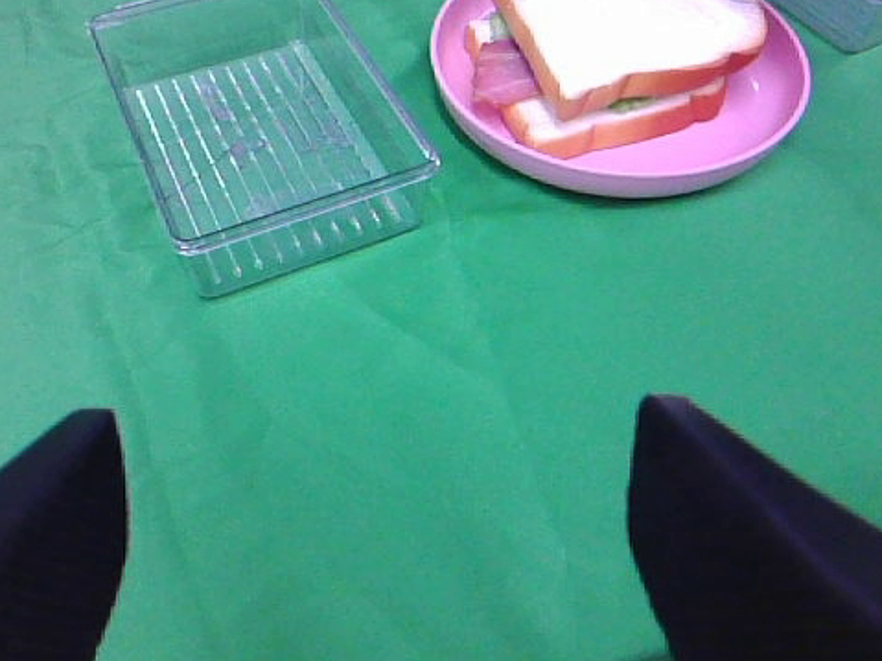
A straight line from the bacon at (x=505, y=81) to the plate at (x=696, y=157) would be 0.112 m long.
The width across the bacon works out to 0.032 m.
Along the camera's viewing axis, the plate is 0.500 m out.
